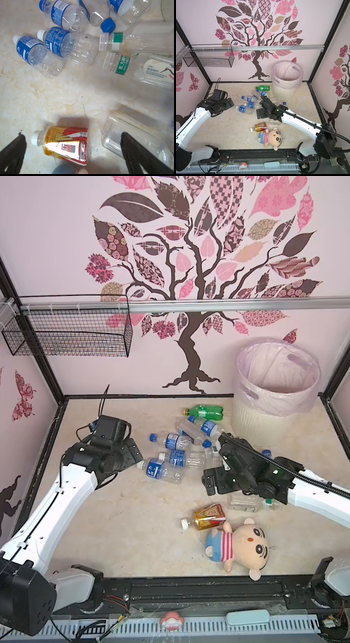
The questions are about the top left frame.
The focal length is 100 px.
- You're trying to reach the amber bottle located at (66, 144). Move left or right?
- Left
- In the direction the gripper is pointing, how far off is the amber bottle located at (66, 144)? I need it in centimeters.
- Around 6.1 cm
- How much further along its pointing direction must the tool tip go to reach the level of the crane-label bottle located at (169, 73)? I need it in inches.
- Around 3.7 in
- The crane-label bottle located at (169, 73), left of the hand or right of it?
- Right
